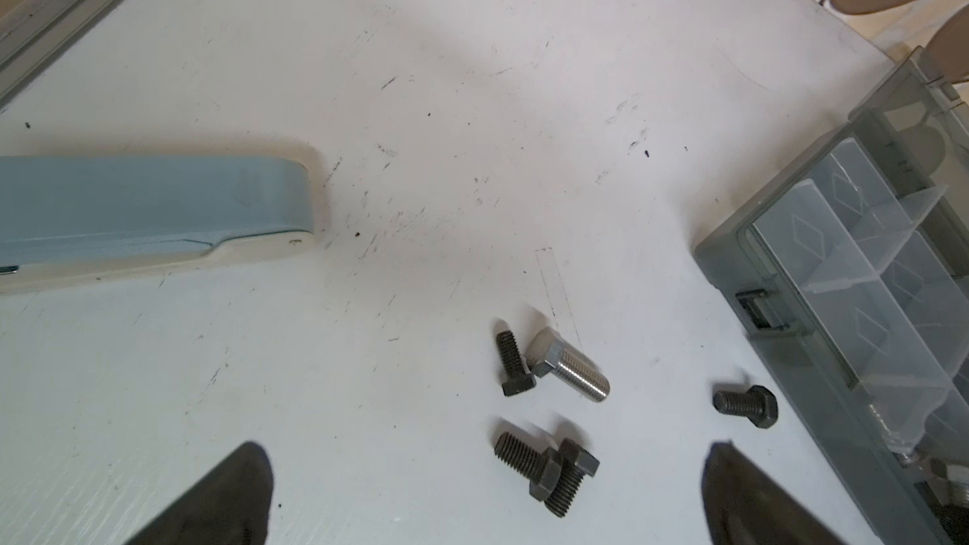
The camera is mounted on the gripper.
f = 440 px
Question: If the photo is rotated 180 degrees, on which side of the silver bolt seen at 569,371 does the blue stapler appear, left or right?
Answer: Right

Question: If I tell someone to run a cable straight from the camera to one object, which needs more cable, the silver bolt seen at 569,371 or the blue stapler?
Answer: The silver bolt

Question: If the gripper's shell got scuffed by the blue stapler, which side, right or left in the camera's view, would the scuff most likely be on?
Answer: Left

